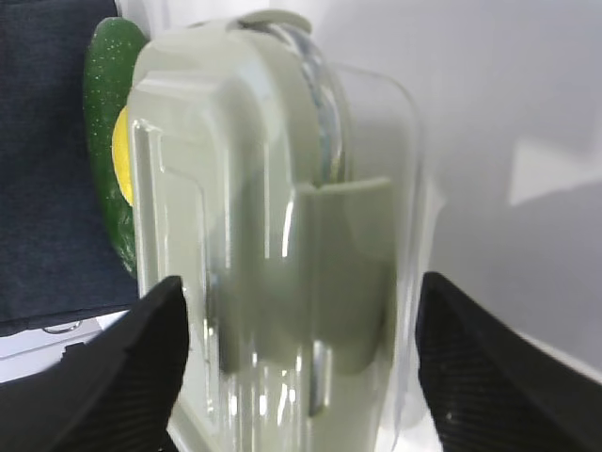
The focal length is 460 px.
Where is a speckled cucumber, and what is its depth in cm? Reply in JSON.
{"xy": [118, 42], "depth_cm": 29.9}
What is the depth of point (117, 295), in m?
0.353
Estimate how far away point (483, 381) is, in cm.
8.0
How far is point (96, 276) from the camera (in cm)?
34.3
